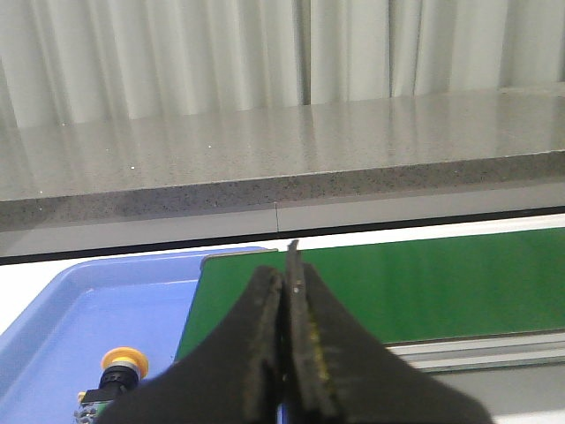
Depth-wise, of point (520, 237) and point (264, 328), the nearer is point (264, 328).
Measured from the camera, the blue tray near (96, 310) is 0.494 m away.
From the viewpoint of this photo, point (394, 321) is 0.328 m away.
